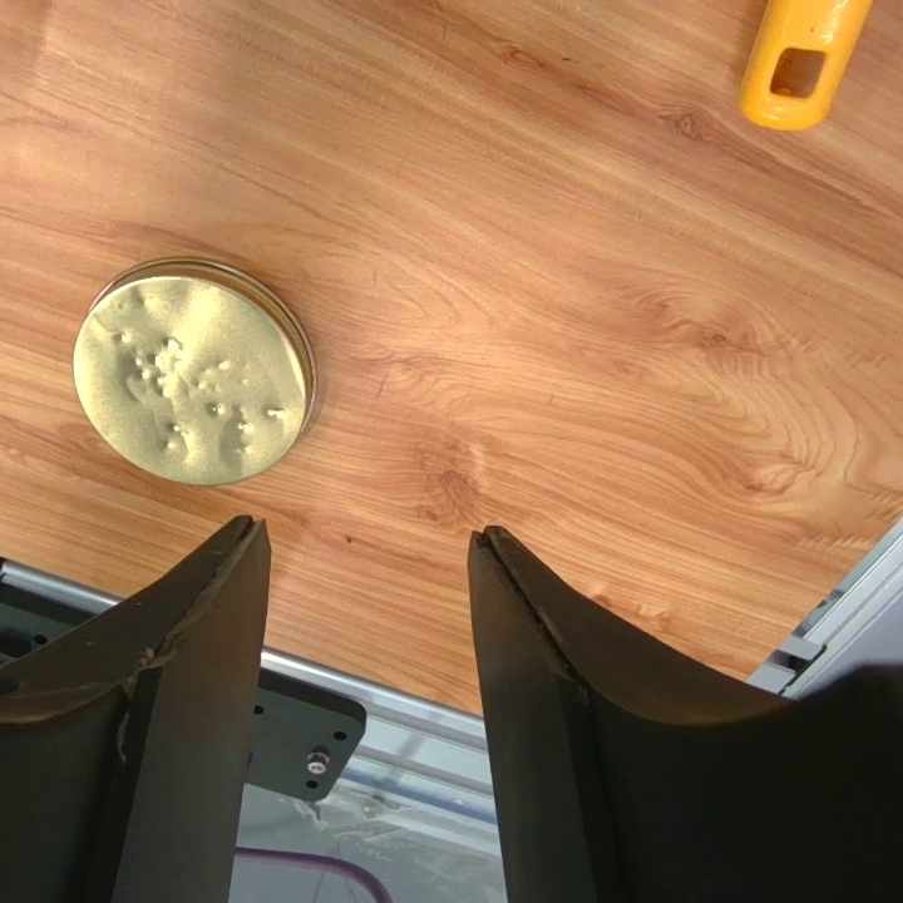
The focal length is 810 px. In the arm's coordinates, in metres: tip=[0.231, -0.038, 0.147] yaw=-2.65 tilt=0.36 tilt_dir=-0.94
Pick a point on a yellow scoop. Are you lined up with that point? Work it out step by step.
Yellow scoop: at (803, 47)
Spot straight below the gripper: (393, 290)
Gap right in the picture ≈ 0.103 m
Gap up in the picture ≈ 0.075 m
Picture right, in the arm's axes = (cos(yaw), sin(yaw)) = (cos(-2.65), sin(-2.65)) = (-0.882, -0.472)
Picture up, in the arm's axes = (-sin(yaw), cos(yaw)) = (0.472, -0.882)
Move = gap right · picture right + gap up · picture up = 0.103 · (-0.882, -0.472) + 0.075 · (0.472, -0.882) = (-0.055, -0.115) m
Target = tip + move = (0.231, -0.038) + (-0.055, -0.115) = (0.176, -0.153) m
Length of the move = √((-0.055)² + (-0.115)²) = 0.127 m
Lined up (within 0.02 m)? 0.127 ≥ 0.02, so no
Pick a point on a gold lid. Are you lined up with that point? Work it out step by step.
Gold lid: at (191, 375)
Spot straight below the gripper: (393, 290)
Gap right in the picture ≈ -0.069 m
Gap up in the picture ≈ -0.028 m
Picture right, in the arm's axes = (cos(yaw), sin(yaw)) = (cos(-2.65), sin(-2.65)) = (-0.882, -0.472)
Picture up, in the arm's axes = (-sin(yaw), cos(yaw)) = (0.472, -0.882)
Move = gap right · picture right + gap up · picture up = -0.069 · (-0.882, -0.472) + (-0.028) · (0.472, -0.882) = (0.048, 0.057) m
Target = tip + move = (0.231, -0.038) + (0.048, 0.057) = (0.279, 0.019) m
Length of the move = √(0.048² + 0.057²) = 0.075 m
Lined up (within 0.02 m)? 0.075 ≥ 0.02, so no
